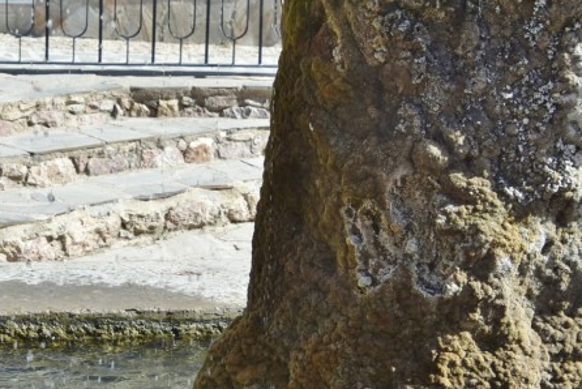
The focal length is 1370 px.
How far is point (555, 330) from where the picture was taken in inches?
119

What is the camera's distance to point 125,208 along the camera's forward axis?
18.6 feet

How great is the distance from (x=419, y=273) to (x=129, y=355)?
154 centimetres

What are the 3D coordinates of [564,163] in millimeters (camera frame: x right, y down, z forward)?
(572, -66, 2966)

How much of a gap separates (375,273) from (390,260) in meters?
0.05

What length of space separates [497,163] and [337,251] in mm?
398

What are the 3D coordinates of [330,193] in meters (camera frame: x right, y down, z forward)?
(0.09, 0.00, 3.06)

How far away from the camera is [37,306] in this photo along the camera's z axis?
4258mm

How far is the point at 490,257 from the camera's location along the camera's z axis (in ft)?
9.66

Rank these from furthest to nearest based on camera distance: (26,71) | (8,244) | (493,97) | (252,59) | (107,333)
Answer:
(252,59) > (26,71) > (8,244) > (107,333) > (493,97)

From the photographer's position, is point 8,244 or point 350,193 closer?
point 350,193

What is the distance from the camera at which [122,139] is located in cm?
653

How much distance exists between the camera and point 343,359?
9.94 feet

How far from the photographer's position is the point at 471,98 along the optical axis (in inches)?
115

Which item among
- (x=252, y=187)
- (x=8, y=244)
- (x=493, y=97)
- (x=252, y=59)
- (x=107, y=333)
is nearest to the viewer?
(x=493, y=97)

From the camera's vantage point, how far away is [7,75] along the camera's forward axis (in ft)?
24.3

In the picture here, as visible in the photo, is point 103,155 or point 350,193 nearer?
point 350,193

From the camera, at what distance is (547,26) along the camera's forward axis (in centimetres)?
291

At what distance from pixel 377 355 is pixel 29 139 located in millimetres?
3732

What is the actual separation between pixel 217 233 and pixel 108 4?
16.4ft

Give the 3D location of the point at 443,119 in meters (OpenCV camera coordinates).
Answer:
(0.32, -0.16, 2.92)

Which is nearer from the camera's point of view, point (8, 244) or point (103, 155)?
point (8, 244)

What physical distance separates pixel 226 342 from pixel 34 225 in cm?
209
